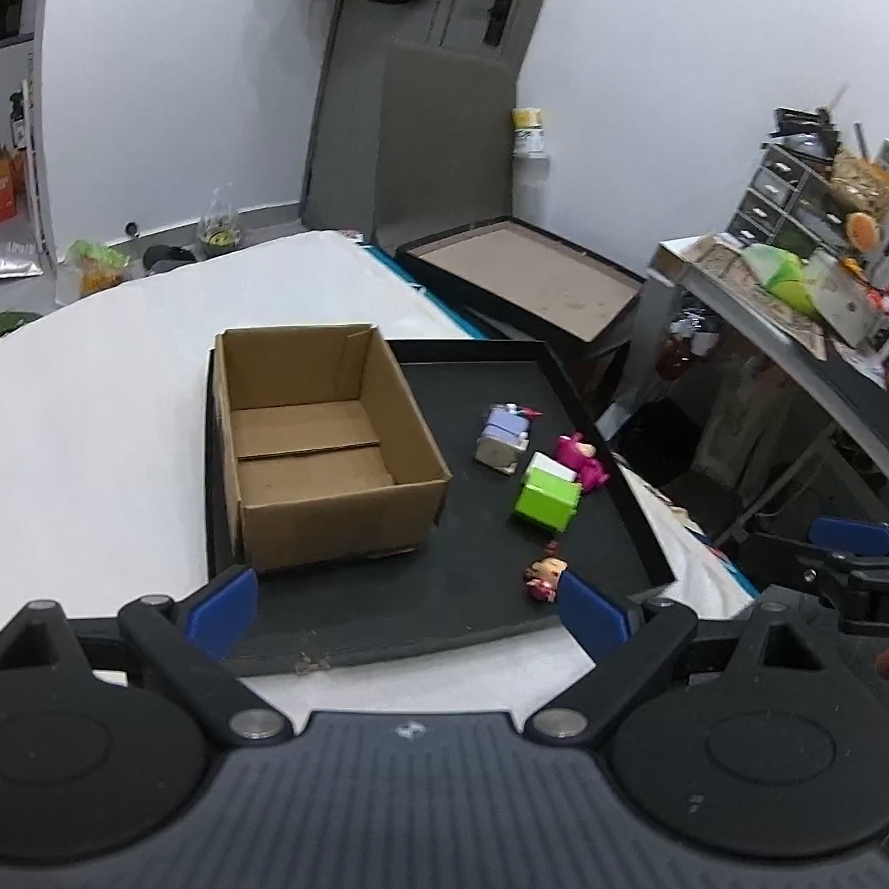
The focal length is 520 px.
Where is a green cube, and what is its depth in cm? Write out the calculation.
Location: (547, 501)
Endpoints: (521, 491), (575, 510)
Apparent size = √((575 - 521)² + (510 - 491)²) = 57 px
Real size ≈ 5.4 cm
Distance from the camera = focal length × real size / apparent size = 520 × 5.4 / 57 = 49.3 cm
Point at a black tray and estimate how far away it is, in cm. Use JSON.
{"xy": [458, 592], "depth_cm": 43.0}
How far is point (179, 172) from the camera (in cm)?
136.8
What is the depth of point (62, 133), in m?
1.011
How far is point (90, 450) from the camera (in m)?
0.448
